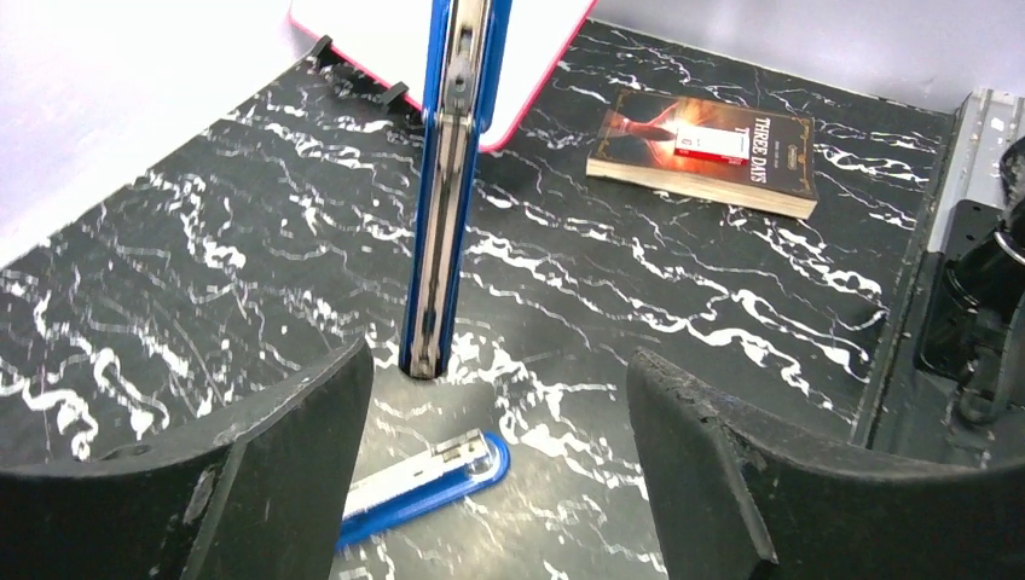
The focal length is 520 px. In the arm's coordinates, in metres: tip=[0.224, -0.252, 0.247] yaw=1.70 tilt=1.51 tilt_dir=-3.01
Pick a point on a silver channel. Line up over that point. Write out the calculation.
Silver channel: at (439, 248)
Spot straight below the gripper: (512, 535)
Offset right in the image ~ -0.028 m
Offset up in the image ~ 0.087 m
Image right, in the arm's axes = (cos(yaw), sin(yaw)) = (cos(1.70), sin(1.70)) = (-0.129, 0.992)
Image up, in the arm's axes = (-sin(yaw), cos(yaw)) = (-0.992, -0.129)
Move = offset right * image right + offset up * image up = -0.028 * (-0.129, 0.992) + 0.087 * (-0.992, -0.129) = (-0.083, -0.039) m
Goal = tip + move = (0.224, -0.252) + (-0.083, -0.039) = (0.141, -0.291) m
Distance to move = sqrt((-0.083)**2 + (-0.039)**2) = 0.092 m
Already lined up (within 0.02 m)? 0.092 >= 0.02, so no
